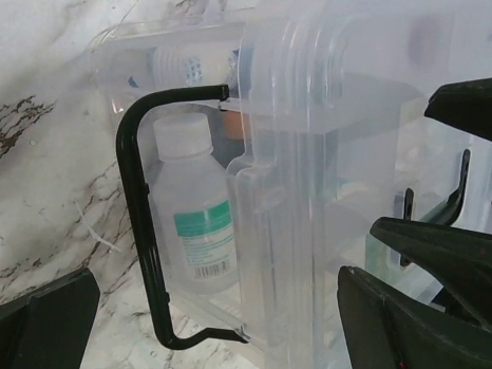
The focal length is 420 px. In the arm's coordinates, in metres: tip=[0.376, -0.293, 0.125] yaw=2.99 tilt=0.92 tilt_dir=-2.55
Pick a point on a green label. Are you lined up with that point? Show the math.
Green label: at (195, 218)
Going straight down, the gripper lands at: (84, 217)
Error right in the image ≈ 0.044 m
Error up in the image ≈ 0.000 m
Image right, in the arm's axes = (cos(yaw), sin(yaw)) = (cos(2.99), sin(2.99)) = (-0.989, 0.151)
Image up, in the arm's axes = (-sin(yaw), cos(yaw)) = (-0.151, -0.989)
Move = error right * image right + error up * image up = 0.044 * (-0.989, 0.151) + 0.000 * (-0.151, -0.989) = (-0.044, 0.007) m
New position = tip + move = (0.376, -0.293) + (-0.044, 0.007) = (0.332, -0.286) m
Length of the move = sqrt((-0.044)^2 + 0.007^2) = 0.045 m
Lined up (within 0.02 m)? 0.045 >= 0.02, so no
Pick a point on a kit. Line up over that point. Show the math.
Kit: at (317, 177)
Going straight down, the gripper lands at: (84, 217)
Error right in the image ≈ 0.019 m
Error up in the image ≈ 0.037 m
Image right, in the arm's axes = (cos(yaw), sin(yaw)) = (cos(2.99), sin(2.99)) = (-0.989, 0.151)
Image up, in the arm's axes = (-sin(yaw), cos(yaw)) = (-0.151, -0.989)
Move = error right * image right + error up * image up = 0.019 * (-0.989, 0.151) + 0.037 * (-0.151, -0.989) = (-0.024, -0.034) m
New position = tip + move = (0.376, -0.293) + (-0.024, -0.034) = (0.352, -0.327) m
Length of the move = sqrt((-0.024)^2 + (-0.034)^2) = 0.042 m
Lined up before the move (within 0.02 m)? 0.042 >= 0.02, so no
